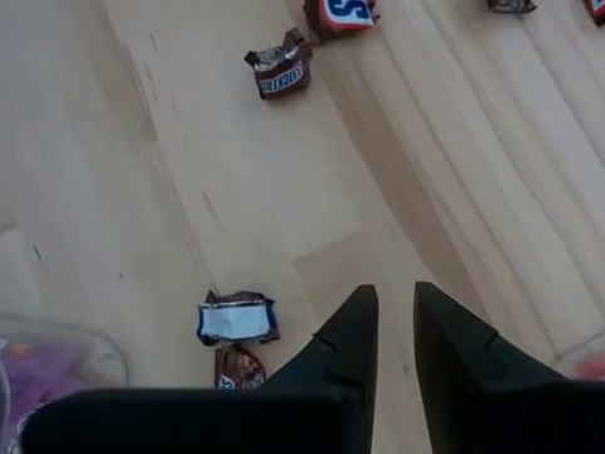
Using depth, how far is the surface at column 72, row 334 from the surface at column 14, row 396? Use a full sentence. The estimated distance from the surface at column 14, row 396 to the surface at column 72, row 334 is 39 millimeters.
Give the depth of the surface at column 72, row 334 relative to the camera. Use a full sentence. The camera sees the surface at column 72, row 334 at a depth of 242 millimeters.
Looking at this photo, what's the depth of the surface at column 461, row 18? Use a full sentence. Measured from the camera, the surface at column 461, row 18 is 273 millimeters away.
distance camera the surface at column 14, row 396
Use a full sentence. The surface at column 14, row 396 lies at roughly 211 millimeters from the camera.
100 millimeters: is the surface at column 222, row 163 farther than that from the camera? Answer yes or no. yes
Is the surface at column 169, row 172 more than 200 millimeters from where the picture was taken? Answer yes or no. yes
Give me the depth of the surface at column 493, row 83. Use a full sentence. The distance from the camera to the surface at column 493, row 83 is 262 millimeters.
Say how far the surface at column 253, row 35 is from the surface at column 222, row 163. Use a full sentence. distance from the surface at column 253, row 35 to the surface at column 222, row 163 is roughly 91 millimeters
